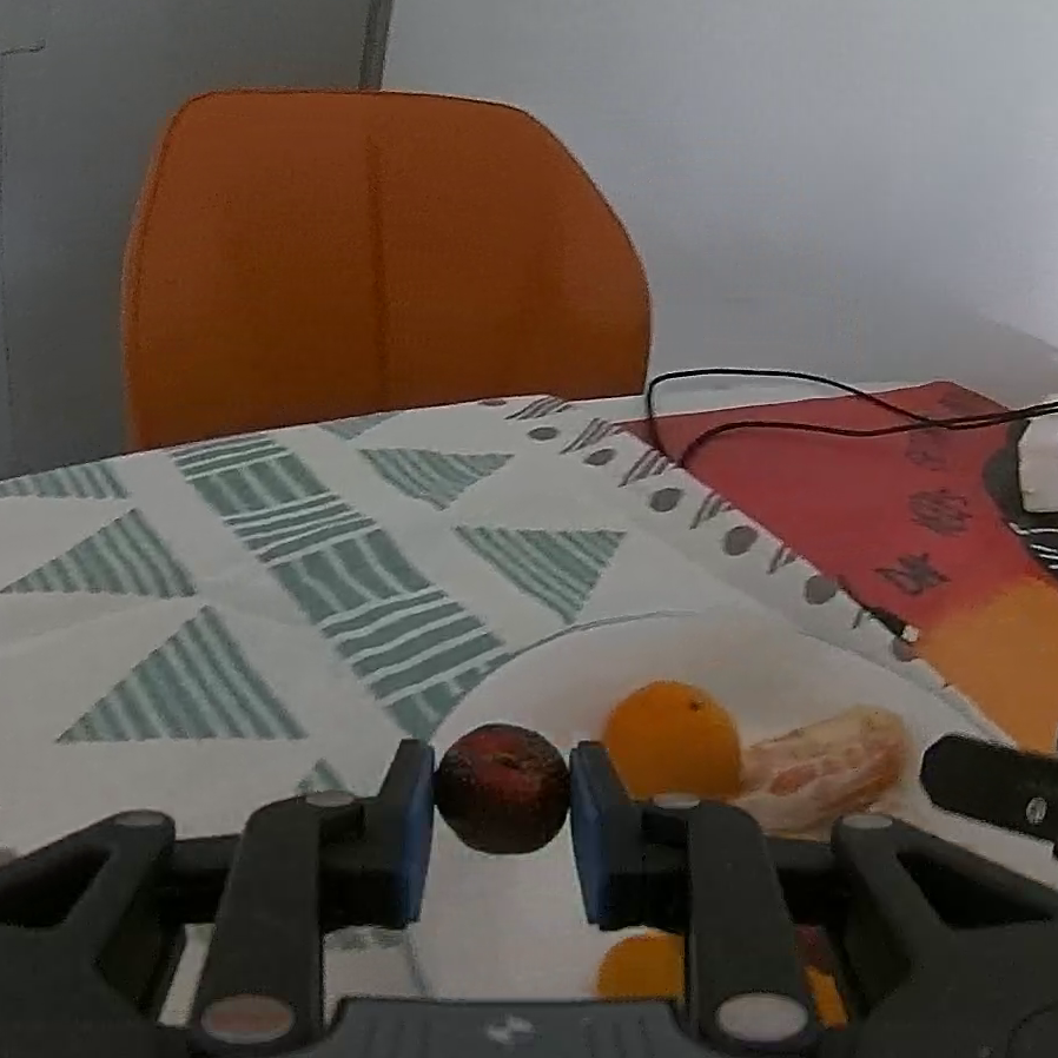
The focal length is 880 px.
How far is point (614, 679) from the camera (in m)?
0.272
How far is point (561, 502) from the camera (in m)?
0.419
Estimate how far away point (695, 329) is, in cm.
106.0
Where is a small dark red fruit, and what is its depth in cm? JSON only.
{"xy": [504, 775], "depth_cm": 13.4}
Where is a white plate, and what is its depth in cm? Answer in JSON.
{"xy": [504, 930], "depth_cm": 20.0}
